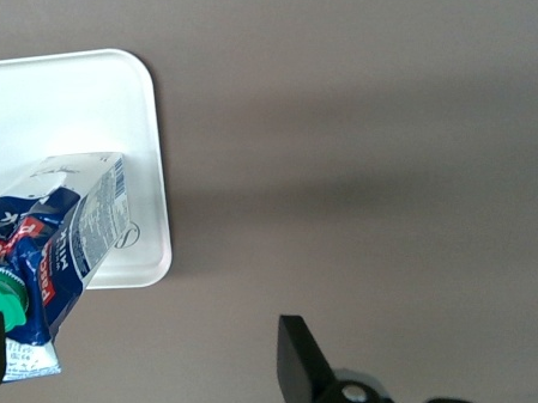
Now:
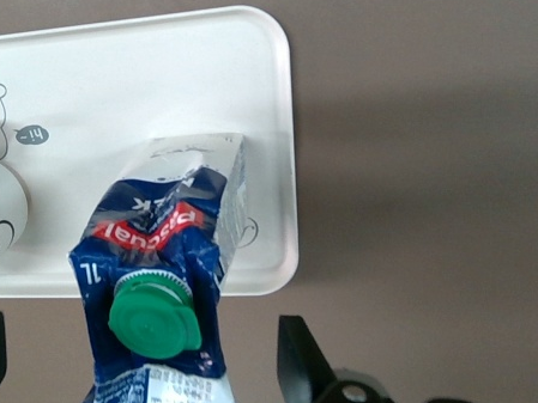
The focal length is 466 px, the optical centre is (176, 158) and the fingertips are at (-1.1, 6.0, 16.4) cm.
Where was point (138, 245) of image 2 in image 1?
out of view
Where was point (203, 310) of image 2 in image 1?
[31, 297]
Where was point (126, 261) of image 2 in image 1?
out of view
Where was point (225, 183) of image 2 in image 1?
[79, 199]
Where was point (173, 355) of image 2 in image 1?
[9, 330]
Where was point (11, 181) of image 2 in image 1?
out of view
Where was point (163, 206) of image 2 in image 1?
[22, 219]
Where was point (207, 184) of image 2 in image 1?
[57, 202]
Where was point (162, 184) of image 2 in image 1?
[30, 200]
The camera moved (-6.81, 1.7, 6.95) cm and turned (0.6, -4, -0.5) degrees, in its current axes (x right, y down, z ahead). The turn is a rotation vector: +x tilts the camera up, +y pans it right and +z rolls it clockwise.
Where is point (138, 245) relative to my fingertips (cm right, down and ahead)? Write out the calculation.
In image 1: out of view, so can't triangulate
Depth ≈ 19.3 cm
Right of the camera = (x - centre x) · depth / focal length = (138 - 176) · 19.3 / 466 = -1.6 cm
Down from the camera = (y - centre y) · depth / focal length = (245 - 158) · 19.3 / 466 = 3.6 cm
Offset = (right, down, depth) - fingertips = (-1.6, 3.6, 19.3) - (-1.1, 6.0, 16.4) = (-0.5, -2.4, 2.9) cm
If I closed now, would that point be between the fingertips? no
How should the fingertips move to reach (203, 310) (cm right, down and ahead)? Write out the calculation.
In image 1: (31, 297)
Lens distortion: small
With the camera's turn undone = (31, 297) rotated by (-0.6, 4, 0.5) degrees = (64, 299)
Parallax in x = 64 - 203 = -139 px
Pixels from centre = 64 - 176 = -112 px
Depth = (focal length · move right - pixels from centre · move ahead) / parallax = (466 · (-6.81) - (-112) · 6.95) / (-139) = (-3173.46 - (-778.4)) / (-139) = -2395.06 / (-139) = 17.2 cm
Right of the camera = (x - centre x) · depth / focal length = (203 - 176) · 17.2 / 466 = 1.0 cm
Down from the camera = (y - centre y) · depth / focal length = (310 - 158) · 17.2 / 466 = 5.6 cm
Offset = (right, down, depth) - fingertips = (1.0, 5.6, 17.2) - (-1.1, 6.0, 16.4) = (2.1, -0.4, 0.8) cm
If I closed now, would that point be between the fingertips? maybe
